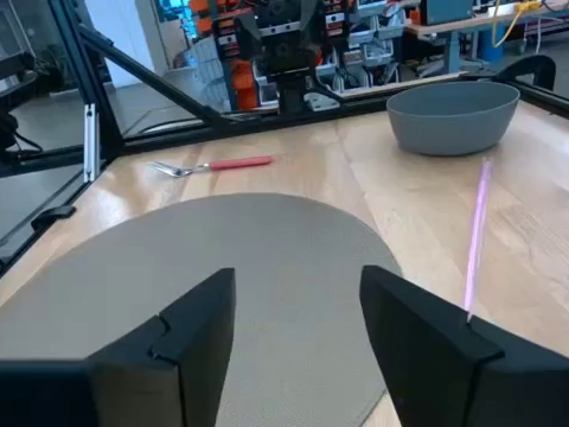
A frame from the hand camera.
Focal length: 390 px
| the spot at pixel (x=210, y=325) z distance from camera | 7.2 centimeters |
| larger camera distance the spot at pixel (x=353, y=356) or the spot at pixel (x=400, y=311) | the spot at pixel (x=353, y=356) |
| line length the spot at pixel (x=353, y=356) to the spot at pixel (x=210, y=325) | 21.7 centimeters |
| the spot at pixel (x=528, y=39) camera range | 410.1 centimeters |
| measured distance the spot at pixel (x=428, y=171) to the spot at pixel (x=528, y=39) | 463.0 centimeters |
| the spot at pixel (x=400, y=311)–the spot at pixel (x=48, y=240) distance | 53.2 centimeters |
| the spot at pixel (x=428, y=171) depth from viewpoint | 49.3 centimeters |
